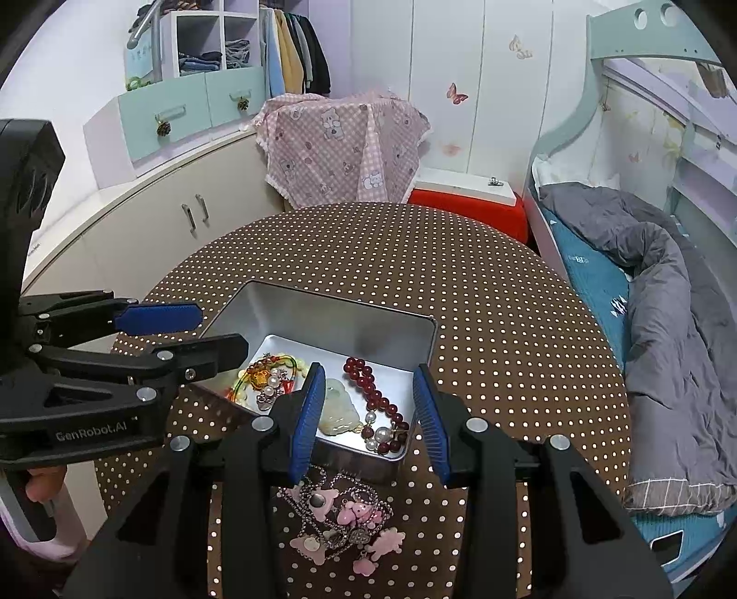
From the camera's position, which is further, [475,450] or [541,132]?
[541,132]

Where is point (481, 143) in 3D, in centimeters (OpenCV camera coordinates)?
(66.2, -90.8, 137.3)

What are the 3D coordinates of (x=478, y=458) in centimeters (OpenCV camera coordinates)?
(3.0, 4.2, 6.3)

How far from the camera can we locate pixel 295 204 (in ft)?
3.82

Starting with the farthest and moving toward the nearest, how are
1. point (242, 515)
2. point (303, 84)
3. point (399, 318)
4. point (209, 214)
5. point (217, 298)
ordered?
point (303, 84) > point (209, 214) > point (217, 298) > point (399, 318) > point (242, 515)

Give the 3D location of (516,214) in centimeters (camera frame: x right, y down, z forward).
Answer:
(75.7, -43.7, 126.1)

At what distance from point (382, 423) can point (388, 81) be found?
1.72 metres

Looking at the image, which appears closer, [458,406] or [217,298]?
[458,406]

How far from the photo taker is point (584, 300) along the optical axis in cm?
68.0

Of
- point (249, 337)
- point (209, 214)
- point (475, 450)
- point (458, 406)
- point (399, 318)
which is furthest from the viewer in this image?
point (209, 214)

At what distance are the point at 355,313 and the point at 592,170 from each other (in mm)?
1864

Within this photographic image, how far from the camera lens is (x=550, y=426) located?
175mm

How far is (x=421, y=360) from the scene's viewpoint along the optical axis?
20.3cm

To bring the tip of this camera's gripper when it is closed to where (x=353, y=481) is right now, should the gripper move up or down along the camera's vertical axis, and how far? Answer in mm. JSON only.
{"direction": "down", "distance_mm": 81}

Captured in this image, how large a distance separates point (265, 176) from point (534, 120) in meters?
1.46

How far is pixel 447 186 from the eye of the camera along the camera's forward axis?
1359 mm

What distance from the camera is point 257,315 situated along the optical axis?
223 millimetres

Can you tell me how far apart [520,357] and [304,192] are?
1.11 m

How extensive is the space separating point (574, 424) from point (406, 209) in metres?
0.37

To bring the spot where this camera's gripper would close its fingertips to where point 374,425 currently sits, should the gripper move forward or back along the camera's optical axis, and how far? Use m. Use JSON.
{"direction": "forward", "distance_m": 0.055}

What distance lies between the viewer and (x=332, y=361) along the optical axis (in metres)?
0.23

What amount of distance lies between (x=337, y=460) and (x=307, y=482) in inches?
1.72

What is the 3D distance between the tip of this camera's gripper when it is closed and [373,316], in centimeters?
6.4

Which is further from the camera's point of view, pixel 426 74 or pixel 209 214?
pixel 426 74

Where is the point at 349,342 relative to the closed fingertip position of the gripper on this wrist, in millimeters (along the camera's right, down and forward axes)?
(-15, -5, 86)

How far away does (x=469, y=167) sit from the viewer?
58.95 inches

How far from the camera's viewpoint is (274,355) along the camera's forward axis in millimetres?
233
